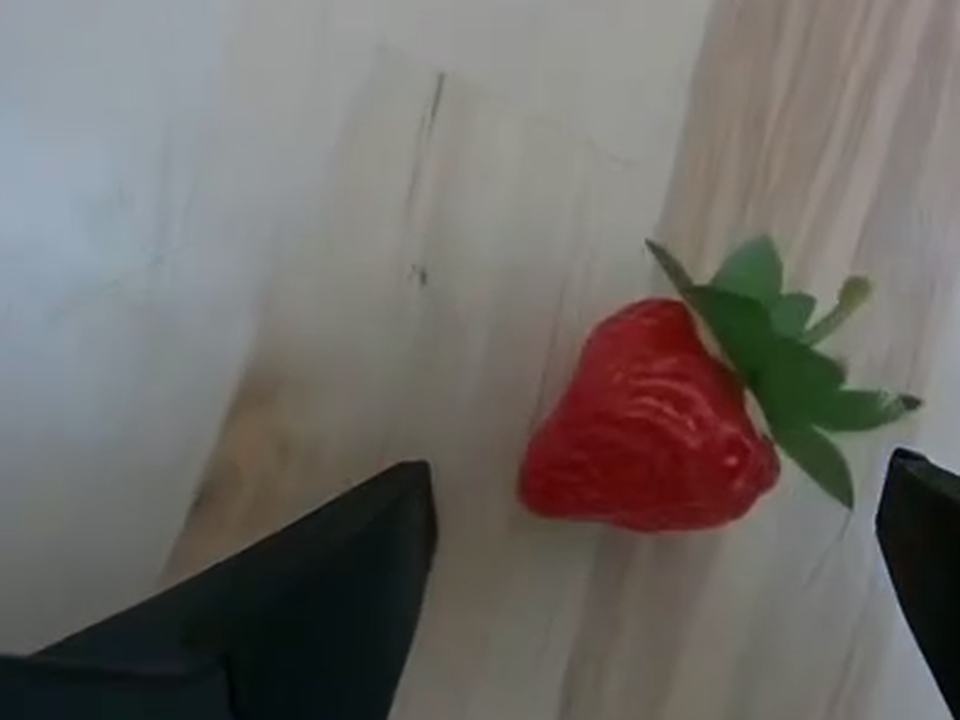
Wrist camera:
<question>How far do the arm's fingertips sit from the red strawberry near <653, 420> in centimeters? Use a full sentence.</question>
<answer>The Euclidean distance from the gripper fingertips to the red strawberry near <653, 420> is 1.0 cm.</answer>
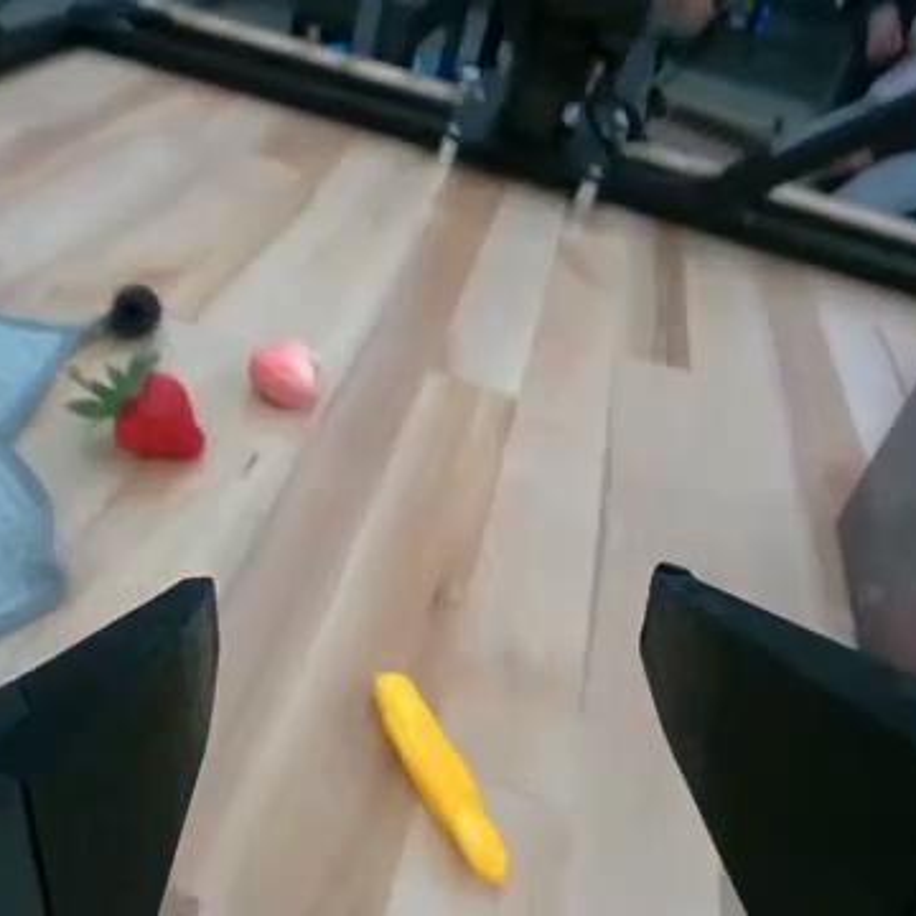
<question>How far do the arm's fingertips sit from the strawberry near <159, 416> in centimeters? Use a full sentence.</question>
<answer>The Euclidean distance from the gripper fingertips to the strawberry near <159, 416> is 21.8 cm.</answer>
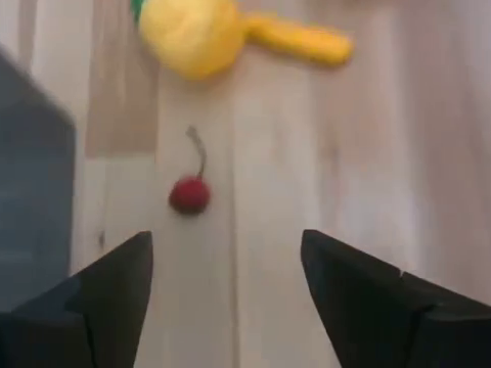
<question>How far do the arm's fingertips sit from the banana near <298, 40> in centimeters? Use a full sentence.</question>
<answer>The Euclidean distance from the gripper fingertips to the banana near <298, 40> is 12.6 cm.</answer>
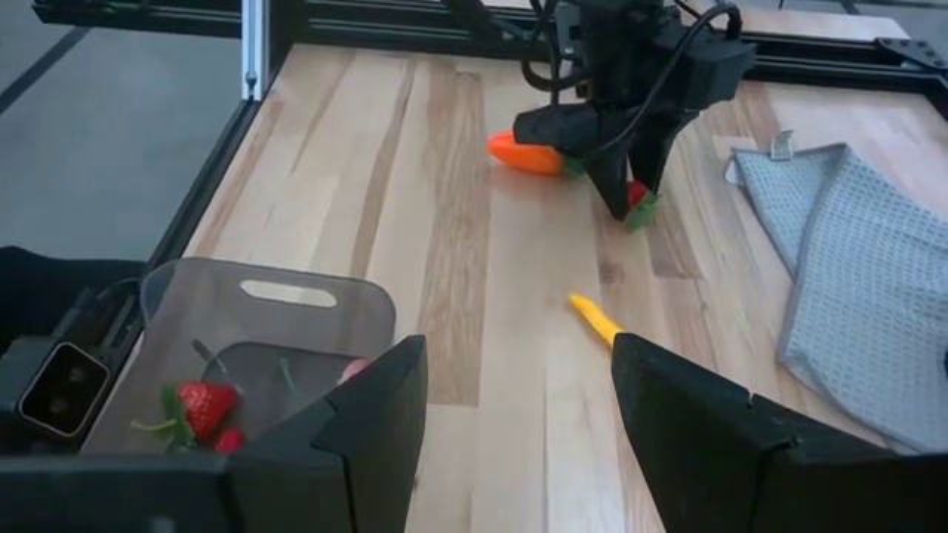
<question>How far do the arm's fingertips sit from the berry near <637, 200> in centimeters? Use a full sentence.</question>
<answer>The Euclidean distance from the gripper fingertips to the berry near <637, 200> is 31.0 cm.</answer>
